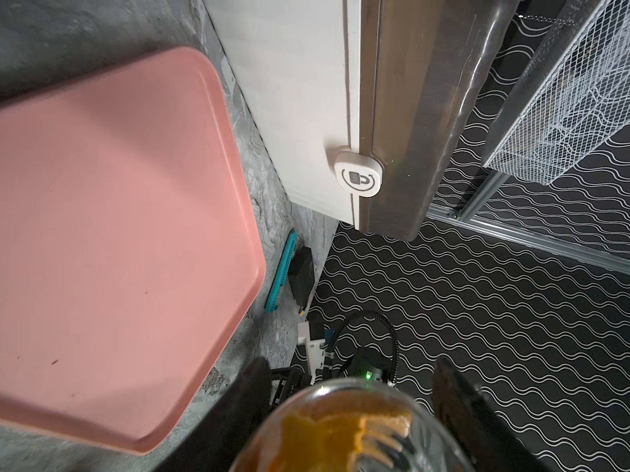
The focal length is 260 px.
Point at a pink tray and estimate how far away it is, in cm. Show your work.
Position in the image: (123, 266)
Endpoints: (122, 66), (122, 449)
Span in pixels = 449 - 66 = 383 px
Real span ≈ 29.3 cm
Depth = focal length · real span / span in pixels = 260 · 29.3 / 383 = 19.9 cm
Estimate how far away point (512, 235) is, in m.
0.869
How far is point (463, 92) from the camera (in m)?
0.179
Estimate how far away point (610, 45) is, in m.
0.256
